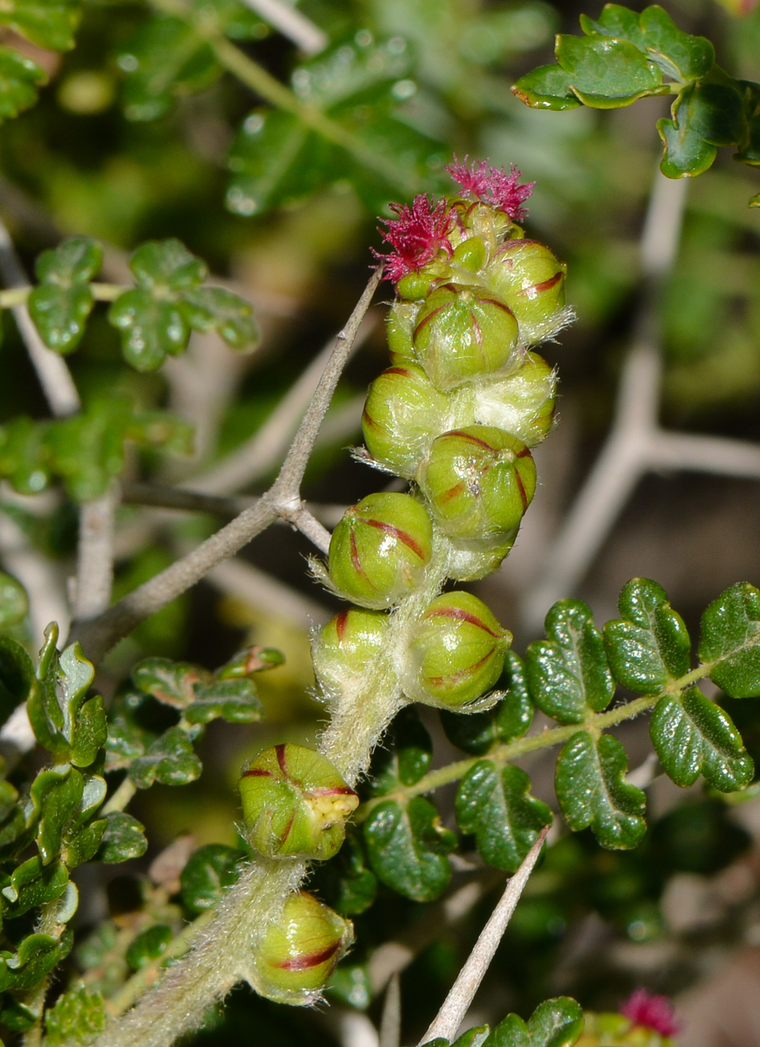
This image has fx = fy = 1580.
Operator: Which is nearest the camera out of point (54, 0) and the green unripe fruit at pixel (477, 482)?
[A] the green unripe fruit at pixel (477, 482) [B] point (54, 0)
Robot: [A]
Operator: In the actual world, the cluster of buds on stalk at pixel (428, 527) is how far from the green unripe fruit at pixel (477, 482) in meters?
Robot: 0.003 meters
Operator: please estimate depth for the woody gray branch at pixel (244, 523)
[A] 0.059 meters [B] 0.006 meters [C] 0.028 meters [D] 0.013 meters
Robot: [A]
